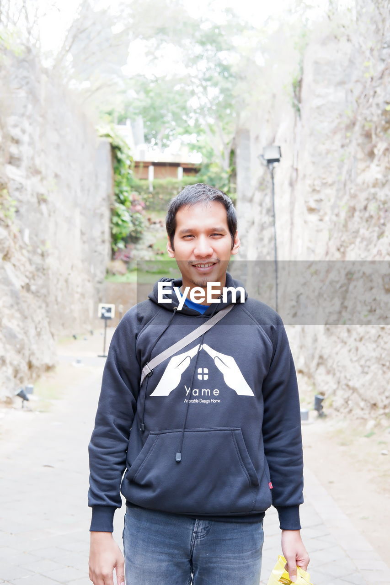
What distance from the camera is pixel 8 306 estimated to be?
1007cm

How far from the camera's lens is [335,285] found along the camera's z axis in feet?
33.2

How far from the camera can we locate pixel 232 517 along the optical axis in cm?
169

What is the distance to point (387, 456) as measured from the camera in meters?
6.30

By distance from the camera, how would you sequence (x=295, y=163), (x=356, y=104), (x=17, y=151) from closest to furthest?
1. (x=356, y=104)
2. (x=17, y=151)
3. (x=295, y=163)

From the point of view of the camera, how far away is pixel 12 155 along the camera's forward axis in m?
12.2

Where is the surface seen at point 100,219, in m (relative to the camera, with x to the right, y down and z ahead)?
(-3.84, -2.96, 25.91)

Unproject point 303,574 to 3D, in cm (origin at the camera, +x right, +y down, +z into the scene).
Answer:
(29, 75, 170)

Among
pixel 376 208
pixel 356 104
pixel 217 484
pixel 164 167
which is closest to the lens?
pixel 217 484

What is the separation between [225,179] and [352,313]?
57.7ft

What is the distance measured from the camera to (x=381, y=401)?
724 cm

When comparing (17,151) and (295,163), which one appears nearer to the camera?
(17,151)

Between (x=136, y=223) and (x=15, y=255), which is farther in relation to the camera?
(x=136, y=223)

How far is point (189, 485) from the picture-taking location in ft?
5.41

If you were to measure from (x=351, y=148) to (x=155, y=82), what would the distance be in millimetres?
19942

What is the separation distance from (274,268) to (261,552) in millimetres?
16353

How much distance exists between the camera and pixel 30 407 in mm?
8875

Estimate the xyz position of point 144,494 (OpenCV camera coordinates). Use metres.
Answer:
(-0.13, 0.53, 1.68)

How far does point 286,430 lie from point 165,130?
136 feet

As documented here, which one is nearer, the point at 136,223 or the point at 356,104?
the point at 356,104

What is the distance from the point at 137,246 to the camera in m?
30.0

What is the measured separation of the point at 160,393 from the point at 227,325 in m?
0.27

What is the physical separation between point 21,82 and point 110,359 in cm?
1222
